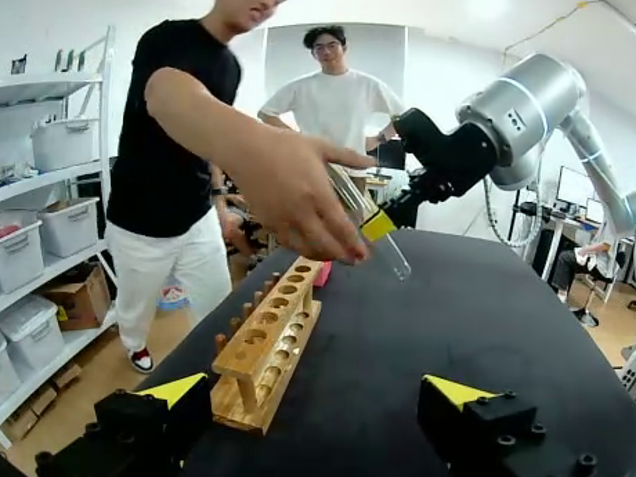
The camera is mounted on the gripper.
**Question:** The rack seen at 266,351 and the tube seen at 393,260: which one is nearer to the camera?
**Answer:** rack

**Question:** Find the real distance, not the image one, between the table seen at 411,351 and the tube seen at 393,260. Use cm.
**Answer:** 12.5

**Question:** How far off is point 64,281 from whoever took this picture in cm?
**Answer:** 105.9

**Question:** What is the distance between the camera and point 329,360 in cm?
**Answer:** 33.3

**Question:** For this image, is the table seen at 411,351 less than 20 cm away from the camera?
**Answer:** no

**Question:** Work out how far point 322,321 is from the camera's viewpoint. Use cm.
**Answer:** 41.6

